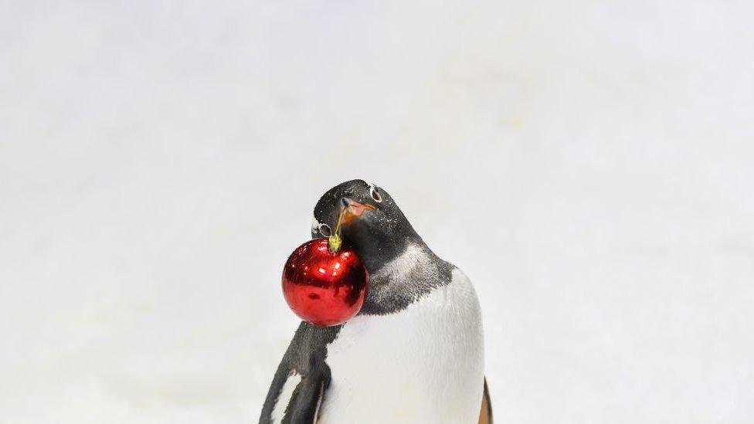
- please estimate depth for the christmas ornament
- 1.48 metres
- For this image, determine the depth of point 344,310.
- 1.48 metres
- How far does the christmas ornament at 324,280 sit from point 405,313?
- 0.09 metres
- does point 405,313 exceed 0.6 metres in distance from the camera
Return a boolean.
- true
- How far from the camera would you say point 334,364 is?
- 1.54 metres
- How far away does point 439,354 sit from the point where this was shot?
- 1.53 metres
